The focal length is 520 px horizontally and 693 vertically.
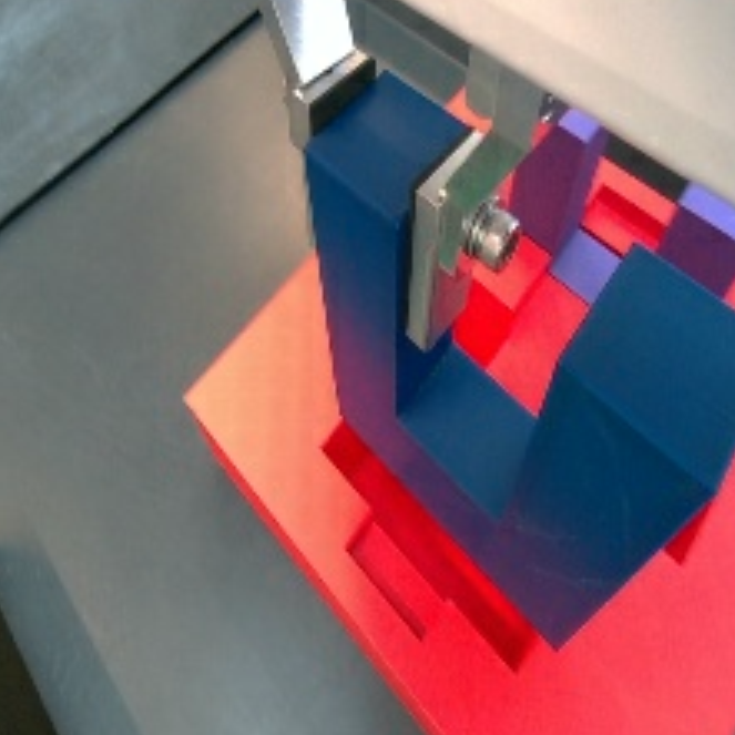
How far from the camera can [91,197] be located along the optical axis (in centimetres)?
37.5

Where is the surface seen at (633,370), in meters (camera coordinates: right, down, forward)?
(0.050, 0.000, 0.098)

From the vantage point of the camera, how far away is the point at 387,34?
0.43 meters

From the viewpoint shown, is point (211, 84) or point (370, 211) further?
point (211, 84)

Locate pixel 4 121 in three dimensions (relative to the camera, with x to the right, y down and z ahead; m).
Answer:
(-0.259, -0.132, 0.363)

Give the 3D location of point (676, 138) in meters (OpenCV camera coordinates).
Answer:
(0.039, -0.022, 0.066)

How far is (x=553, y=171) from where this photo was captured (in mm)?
240

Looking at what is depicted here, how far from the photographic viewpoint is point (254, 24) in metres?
0.45

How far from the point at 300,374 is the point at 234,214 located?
0.15m

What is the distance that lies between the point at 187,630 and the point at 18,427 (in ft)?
0.48

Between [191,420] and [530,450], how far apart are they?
227 millimetres

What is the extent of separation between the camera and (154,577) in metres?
0.27

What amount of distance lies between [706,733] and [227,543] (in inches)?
8.40

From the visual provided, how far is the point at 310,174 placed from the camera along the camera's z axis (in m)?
0.13

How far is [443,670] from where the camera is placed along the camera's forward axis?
193 millimetres

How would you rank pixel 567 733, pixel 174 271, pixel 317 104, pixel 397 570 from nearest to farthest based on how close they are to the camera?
pixel 317 104, pixel 567 733, pixel 397 570, pixel 174 271

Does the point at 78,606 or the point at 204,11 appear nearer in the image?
the point at 78,606

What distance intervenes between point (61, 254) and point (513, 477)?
33.4 centimetres

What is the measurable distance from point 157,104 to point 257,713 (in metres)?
0.35

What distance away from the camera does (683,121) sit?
0.210 ft

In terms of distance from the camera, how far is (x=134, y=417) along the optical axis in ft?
0.99

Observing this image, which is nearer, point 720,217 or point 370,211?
point 370,211

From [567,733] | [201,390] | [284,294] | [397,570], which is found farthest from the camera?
[284,294]
